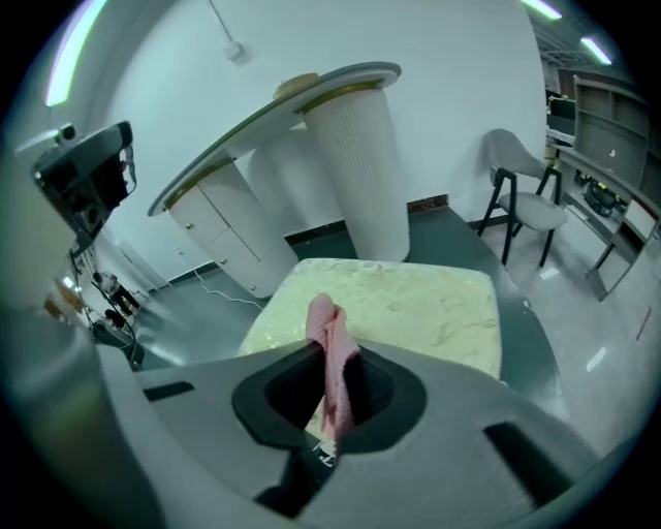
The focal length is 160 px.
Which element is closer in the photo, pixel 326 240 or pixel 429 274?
pixel 429 274

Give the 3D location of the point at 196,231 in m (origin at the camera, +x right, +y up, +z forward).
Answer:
(-0.585, 0.123, 0.543)

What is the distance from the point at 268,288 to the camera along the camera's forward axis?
849 mm

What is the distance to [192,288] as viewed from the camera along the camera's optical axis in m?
1.47

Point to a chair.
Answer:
[522, 208]

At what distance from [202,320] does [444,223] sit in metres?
1.90

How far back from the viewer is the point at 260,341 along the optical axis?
0.21 metres

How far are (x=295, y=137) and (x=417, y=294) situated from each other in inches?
38.74

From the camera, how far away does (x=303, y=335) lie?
197mm

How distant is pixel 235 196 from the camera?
23.49 inches

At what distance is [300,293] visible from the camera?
253 mm

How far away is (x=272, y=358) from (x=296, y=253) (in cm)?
112.7

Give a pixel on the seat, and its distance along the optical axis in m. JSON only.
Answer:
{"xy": [423, 301], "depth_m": 0.165}

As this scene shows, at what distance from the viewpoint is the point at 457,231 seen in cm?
74.9

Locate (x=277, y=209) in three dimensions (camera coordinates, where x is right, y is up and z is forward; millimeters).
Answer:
(-395, 370, 1061)

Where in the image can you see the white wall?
(444, 63)

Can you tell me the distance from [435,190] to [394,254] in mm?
620

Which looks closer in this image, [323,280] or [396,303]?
[396,303]

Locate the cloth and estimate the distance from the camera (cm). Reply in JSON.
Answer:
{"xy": [322, 319], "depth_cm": 10.9}

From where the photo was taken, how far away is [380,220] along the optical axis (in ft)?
1.86

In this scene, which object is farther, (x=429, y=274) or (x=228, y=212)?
(x=228, y=212)
